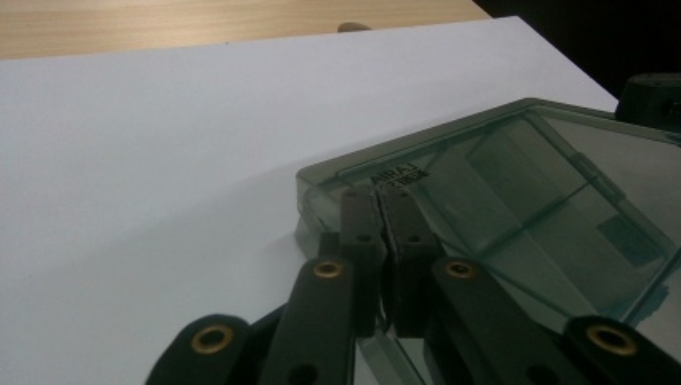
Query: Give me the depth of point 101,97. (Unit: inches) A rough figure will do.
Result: 8
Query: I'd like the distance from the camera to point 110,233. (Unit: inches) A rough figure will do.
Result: 6
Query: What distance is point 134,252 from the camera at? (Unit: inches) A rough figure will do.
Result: 6
